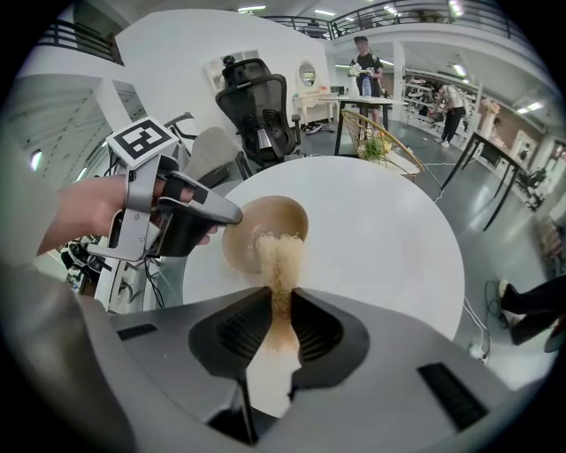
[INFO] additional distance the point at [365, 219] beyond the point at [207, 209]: 60 mm.
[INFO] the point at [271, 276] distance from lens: 106 mm.
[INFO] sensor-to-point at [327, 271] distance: 172 mm.
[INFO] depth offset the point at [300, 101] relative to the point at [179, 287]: 1256 mm.
